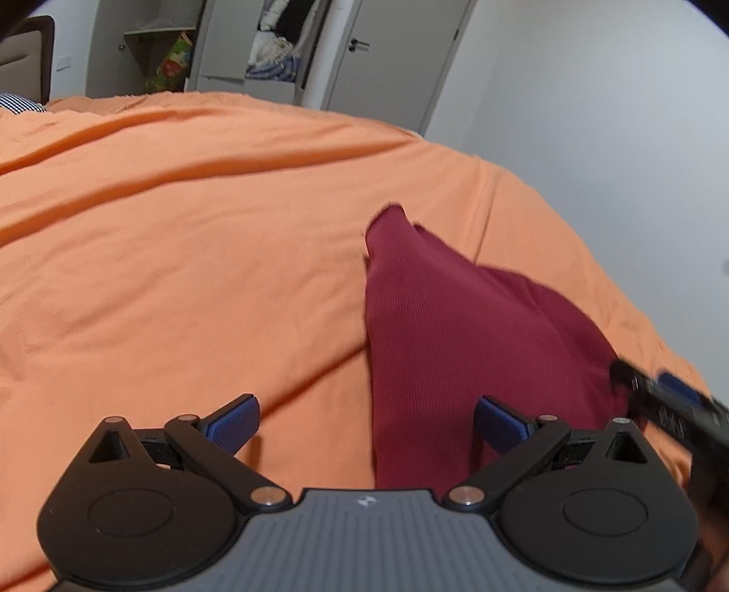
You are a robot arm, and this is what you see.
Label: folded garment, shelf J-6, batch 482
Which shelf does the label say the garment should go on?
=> Shelf J-6.
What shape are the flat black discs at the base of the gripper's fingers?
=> Round.
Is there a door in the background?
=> Yes, there is.
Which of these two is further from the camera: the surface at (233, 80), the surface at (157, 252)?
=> Between the surface at (233, 80) and the surface at (157, 252), the greater distance from the camera belongs to the surface at (233, 80).
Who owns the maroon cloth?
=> The photo can't show that.
